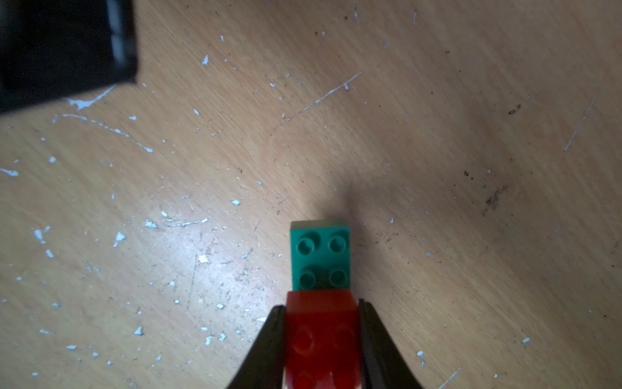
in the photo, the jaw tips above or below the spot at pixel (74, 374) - Above.
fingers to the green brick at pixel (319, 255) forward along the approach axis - 2.2 cm.
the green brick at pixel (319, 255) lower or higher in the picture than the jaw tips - Higher.
